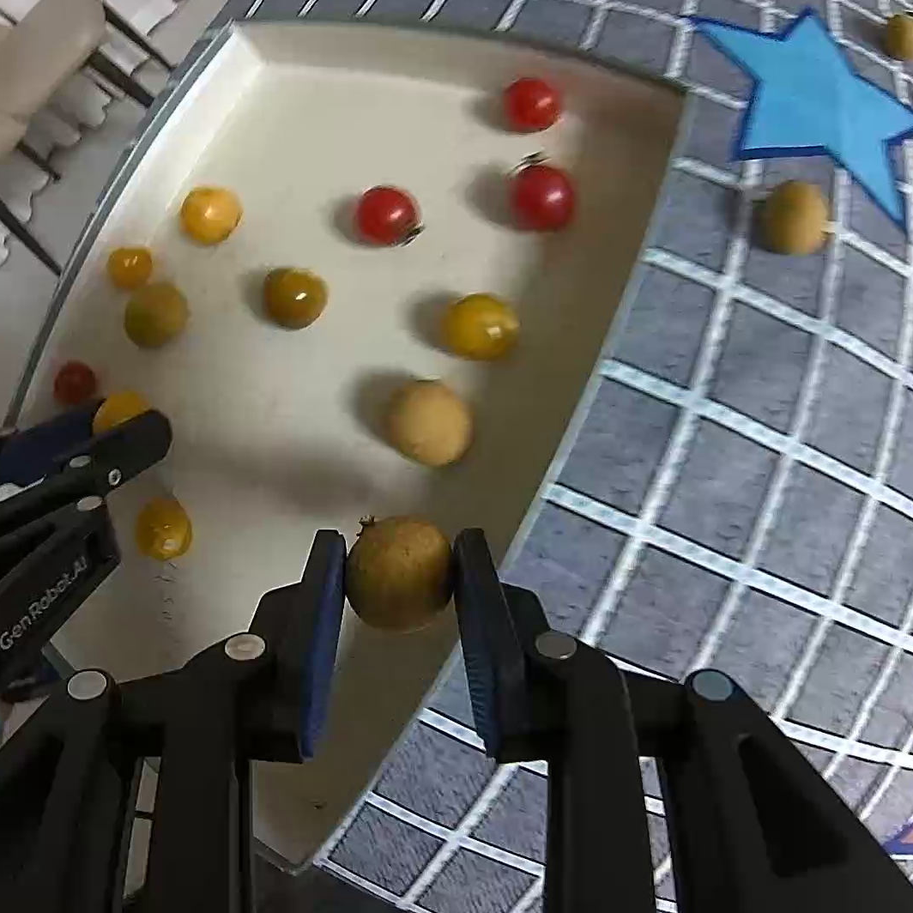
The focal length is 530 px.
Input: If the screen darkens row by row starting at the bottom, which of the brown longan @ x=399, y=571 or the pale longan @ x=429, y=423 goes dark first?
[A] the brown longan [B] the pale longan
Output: A
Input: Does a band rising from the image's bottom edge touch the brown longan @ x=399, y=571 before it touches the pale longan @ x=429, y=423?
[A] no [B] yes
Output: B
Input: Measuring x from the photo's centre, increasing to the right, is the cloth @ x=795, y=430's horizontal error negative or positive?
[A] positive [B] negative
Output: A
